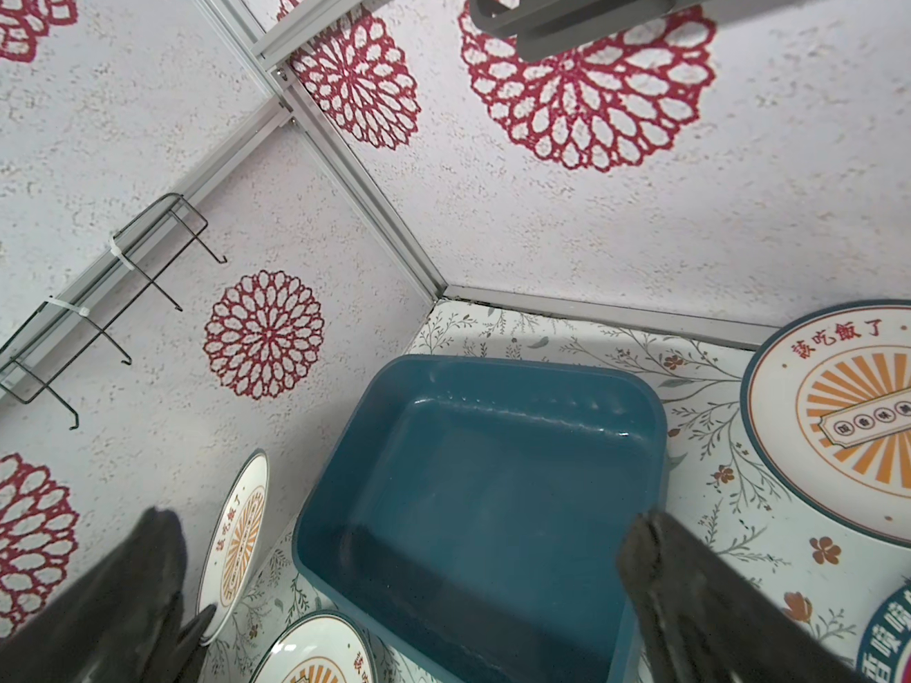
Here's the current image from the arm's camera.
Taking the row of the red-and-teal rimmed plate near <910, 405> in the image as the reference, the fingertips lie below it.
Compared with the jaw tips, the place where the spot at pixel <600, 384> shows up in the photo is higher.
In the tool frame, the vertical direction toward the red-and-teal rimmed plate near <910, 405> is down.
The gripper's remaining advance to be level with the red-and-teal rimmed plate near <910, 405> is 7.4in.
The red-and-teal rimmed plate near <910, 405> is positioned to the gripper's right.
